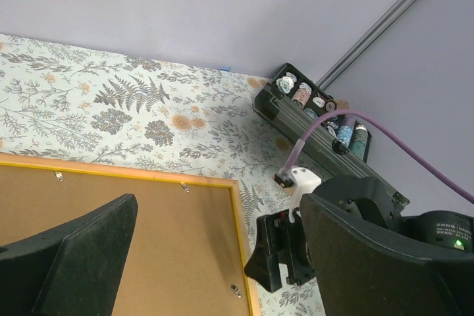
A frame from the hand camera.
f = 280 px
The approach-axis offset between the TCP and the brown board seen at 10,201 is 0.120 m.
The sideways correction needed to align the end effector with the brown board seen at 10,201 is 0.287 m to the left.
